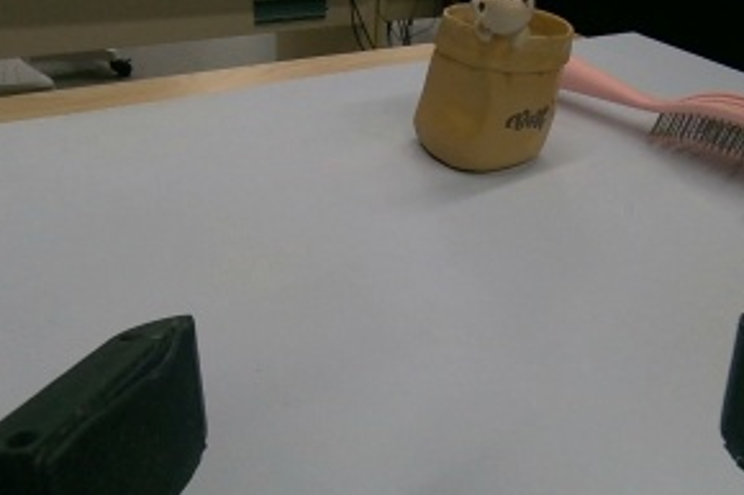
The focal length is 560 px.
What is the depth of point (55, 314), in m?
0.210
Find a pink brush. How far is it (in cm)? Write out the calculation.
Pixel: (729, 124)
Edges: (693, 147), (714, 92)
Apparent span = √((714 − 693)² + (147 − 92)²) = 59 px
True span ≈ 3.8 cm
Distance from the camera = focal length × true span ÷ apparent span = 560 × 3.8 ÷ 59 = 36.1 cm
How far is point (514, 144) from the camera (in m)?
0.324
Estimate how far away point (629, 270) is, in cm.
27.3
